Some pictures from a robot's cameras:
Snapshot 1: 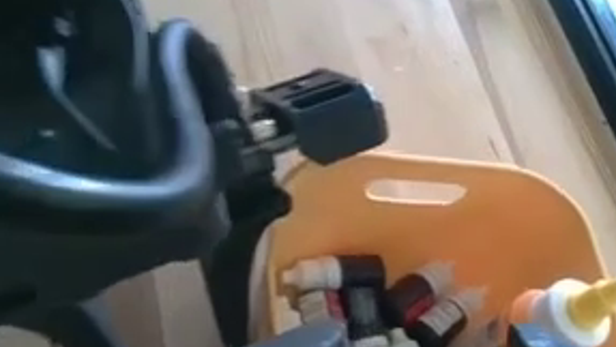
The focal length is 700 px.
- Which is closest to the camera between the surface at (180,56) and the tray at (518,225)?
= surface at (180,56)
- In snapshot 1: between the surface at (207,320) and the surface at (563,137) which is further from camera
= surface at (563,137)
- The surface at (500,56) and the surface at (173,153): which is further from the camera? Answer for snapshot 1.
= surface at (500,56)
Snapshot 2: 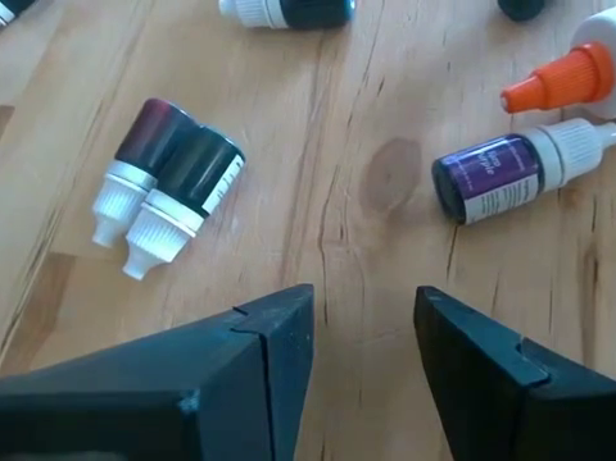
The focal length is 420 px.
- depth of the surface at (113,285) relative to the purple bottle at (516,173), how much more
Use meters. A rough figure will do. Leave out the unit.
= 0.03
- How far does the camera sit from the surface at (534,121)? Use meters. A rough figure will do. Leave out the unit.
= 0.12
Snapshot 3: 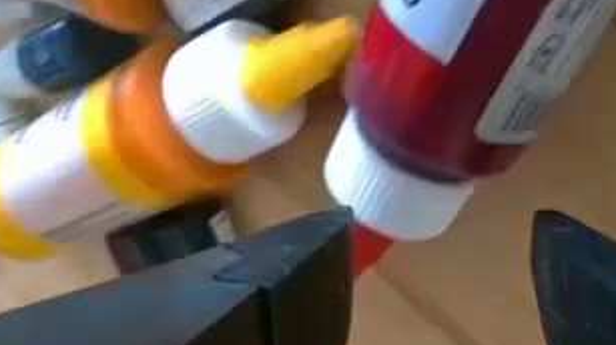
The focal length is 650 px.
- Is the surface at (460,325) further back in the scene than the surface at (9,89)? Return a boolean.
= false
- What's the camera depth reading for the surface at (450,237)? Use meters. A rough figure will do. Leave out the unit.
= 0.14
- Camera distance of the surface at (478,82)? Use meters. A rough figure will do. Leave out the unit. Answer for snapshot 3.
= 0.10
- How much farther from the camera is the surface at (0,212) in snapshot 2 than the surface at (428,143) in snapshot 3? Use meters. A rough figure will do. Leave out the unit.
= 0.05
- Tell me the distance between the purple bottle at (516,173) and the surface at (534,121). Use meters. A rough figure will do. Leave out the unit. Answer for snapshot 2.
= 0.03
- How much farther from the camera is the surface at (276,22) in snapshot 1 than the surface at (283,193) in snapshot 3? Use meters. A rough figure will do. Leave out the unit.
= 0.24
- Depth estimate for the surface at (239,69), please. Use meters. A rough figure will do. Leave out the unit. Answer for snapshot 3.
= 0.13
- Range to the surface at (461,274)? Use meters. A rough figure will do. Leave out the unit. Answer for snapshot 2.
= 0.11
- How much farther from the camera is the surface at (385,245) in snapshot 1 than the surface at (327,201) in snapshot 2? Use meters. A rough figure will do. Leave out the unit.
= 0.18
